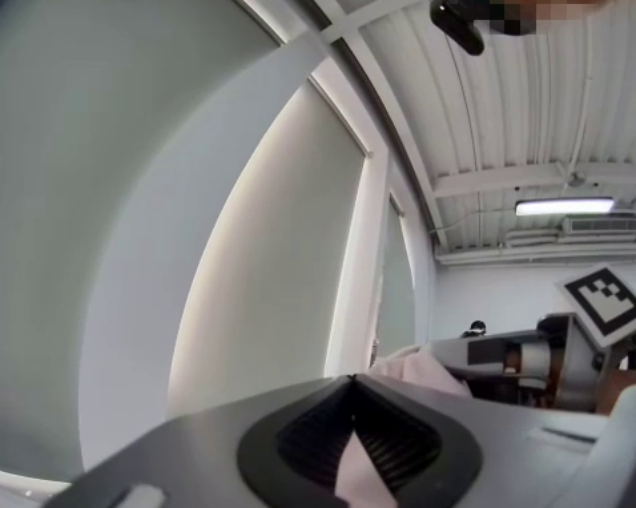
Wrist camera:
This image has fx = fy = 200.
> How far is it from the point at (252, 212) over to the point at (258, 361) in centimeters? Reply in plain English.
It comes to 56.2 cm.
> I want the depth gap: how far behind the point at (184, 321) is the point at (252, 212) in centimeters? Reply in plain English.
Looks like 23.0 cm.
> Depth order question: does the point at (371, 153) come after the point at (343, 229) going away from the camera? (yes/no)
yes
